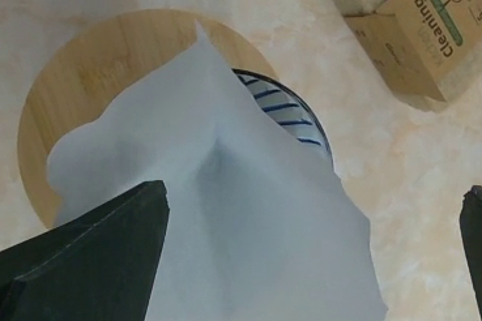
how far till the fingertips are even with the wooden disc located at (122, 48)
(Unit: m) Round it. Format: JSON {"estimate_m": 0.08}
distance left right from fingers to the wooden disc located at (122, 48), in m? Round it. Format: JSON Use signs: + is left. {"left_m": 0.08}
